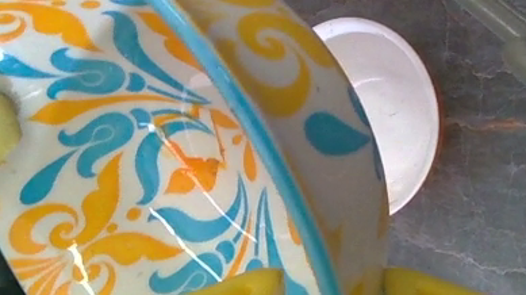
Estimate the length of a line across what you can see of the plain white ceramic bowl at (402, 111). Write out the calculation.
Actual span ≈ 9.6 cm
Edge pixels: (357, 18), (424, 179)
Span in the image = √((424 − 357)² + (179 − 18)²) = 174 px
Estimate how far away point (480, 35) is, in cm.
31.5
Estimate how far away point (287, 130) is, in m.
0.064
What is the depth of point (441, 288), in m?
0.081
